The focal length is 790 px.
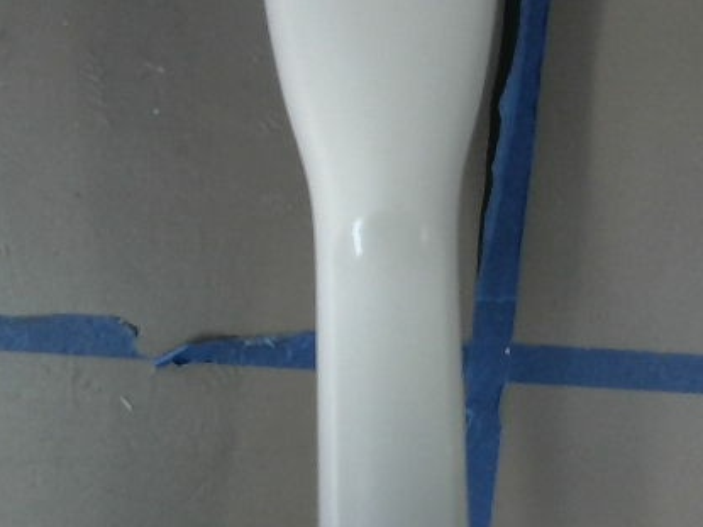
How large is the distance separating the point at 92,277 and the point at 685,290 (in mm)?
138

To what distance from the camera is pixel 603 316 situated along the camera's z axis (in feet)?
0.603

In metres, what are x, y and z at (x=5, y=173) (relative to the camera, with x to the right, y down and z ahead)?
(-0.077, -0.020, 0.177)

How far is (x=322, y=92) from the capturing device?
0.399 feet

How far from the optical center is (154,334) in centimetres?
18.4

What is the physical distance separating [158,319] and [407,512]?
0.090 m

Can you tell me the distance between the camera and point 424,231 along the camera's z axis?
12.1cm

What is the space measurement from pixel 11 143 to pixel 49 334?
0.145 feet

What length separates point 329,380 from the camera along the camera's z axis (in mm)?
121

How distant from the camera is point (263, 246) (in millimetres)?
180

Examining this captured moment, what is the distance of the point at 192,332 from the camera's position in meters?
0.184

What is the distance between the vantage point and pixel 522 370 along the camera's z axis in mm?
186

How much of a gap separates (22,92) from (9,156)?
0.047ft

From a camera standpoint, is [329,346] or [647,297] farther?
[647,297]

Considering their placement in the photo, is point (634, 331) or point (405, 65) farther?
point (634, 331)

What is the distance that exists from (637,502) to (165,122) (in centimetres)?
14.5

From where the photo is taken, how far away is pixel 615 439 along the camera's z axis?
0.622 ft

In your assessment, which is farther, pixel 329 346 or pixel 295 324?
pixel 295 324

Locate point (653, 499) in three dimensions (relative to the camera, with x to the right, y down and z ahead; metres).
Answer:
(0.075, 0.059, 0.193)

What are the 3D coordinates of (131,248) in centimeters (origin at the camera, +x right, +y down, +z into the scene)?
(-5.0, -0.3, 18.0)

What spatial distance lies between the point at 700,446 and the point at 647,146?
7.5cm
